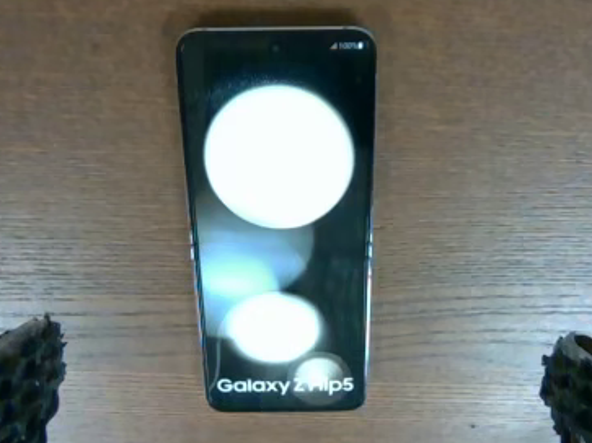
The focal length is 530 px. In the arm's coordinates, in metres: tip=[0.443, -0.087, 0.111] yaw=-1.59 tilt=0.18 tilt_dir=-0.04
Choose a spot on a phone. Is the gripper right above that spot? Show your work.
Phone: at (276, 83)
Where the gripper would land: (311, 181)
Gap right in the image ≈ -0.014 m
Gap up in the image ≈ 0.037 m
Image right, in the arm's axes = (cos(yaw), sin(yaw)) = (cos(-1.59), sin(-1.59)) = (-0.019, -1.000)
Image up, in the arm's axes = (-sin(yaw), cos(yaw)) = (1.000, -0.019)
Move = gap right × image right + gap up × image up = -0.014 × (-0.019, -1.000) + 0.037 × (1.000, -0.019) = (0.037, 0.013) m
Target = tip + move = (0.443, -0.087) + (0.037, 0.013) = (0.480, -0.074) m
Distance to move = √(0.037² + 0.013²) = 0.039 m
Lined up (within 0.02 m)? 0.039 ≥ 0.02, so no
